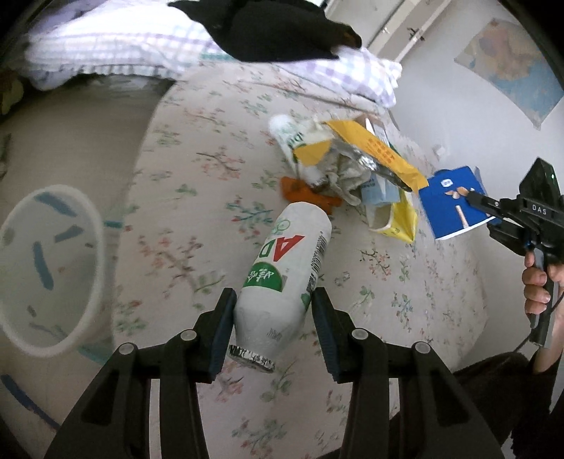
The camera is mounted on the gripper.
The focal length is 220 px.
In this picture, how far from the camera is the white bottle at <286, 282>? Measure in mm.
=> Maybe 104mm.
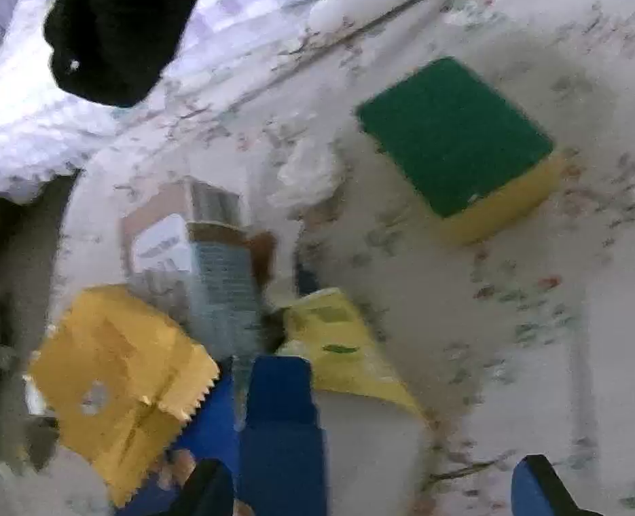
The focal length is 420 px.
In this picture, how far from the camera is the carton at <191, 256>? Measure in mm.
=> Maybe 174mm.
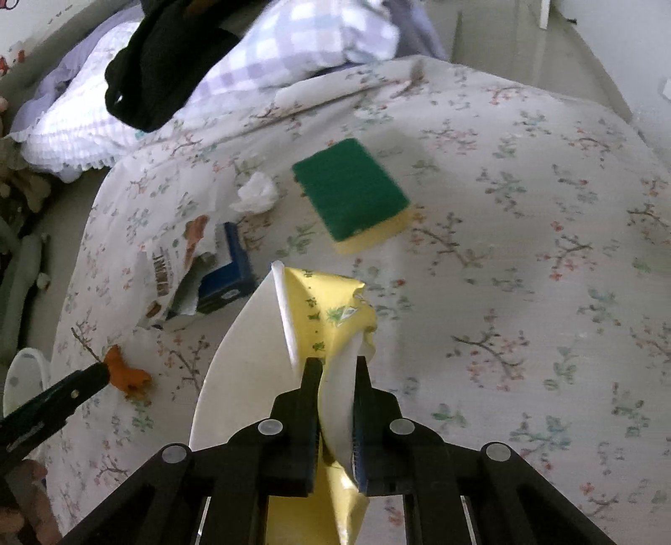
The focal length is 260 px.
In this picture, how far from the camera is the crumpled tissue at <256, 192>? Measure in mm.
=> Maybe 236mm.
